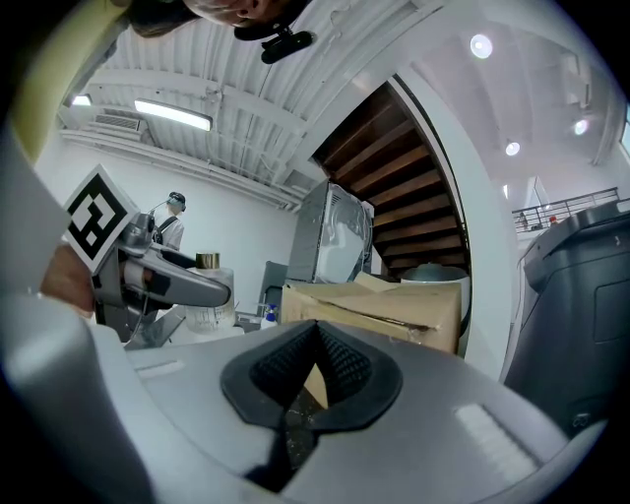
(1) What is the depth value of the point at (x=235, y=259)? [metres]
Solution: 2.31
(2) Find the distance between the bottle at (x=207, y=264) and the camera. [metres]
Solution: 0.16
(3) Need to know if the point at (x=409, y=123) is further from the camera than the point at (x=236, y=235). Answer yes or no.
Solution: no
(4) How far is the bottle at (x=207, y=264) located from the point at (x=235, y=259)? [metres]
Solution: 2.49
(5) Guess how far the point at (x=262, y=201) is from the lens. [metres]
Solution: 2.68
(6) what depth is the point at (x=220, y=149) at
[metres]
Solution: 1.94
